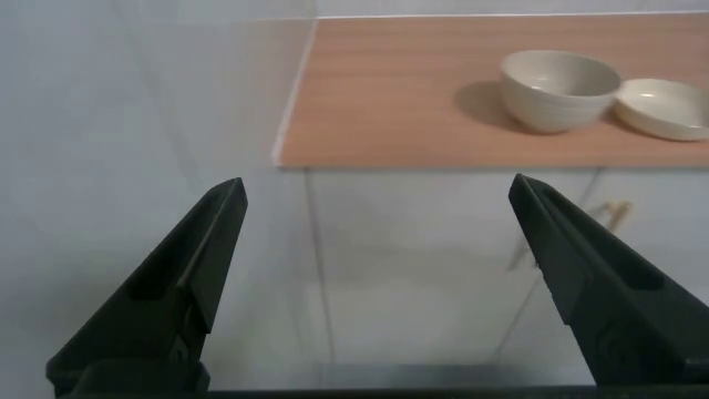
> Estimate, in the real 3D scene, the distance from the spot at pixel (438, 368) to the spot at pixel (256, 39).
0.800 metres
> Nearer to camera: the spot at pixel (438, 368), or the spot at pixel (524, 306)?
The spot at pixel (524, 306)
> Which of the spot at pixel (189, 137) and the spot at pixel (386, 104) is at the greater distance from the camera?
The spot at pixel (386, 104)
> is the spot at pixel (397, 368) behind the spot at pixel (256, 39) depth-wise
(yes/no)
Yes
> What's the camera depth reading for the spot at pixel (669, 343)?
0.065 metres
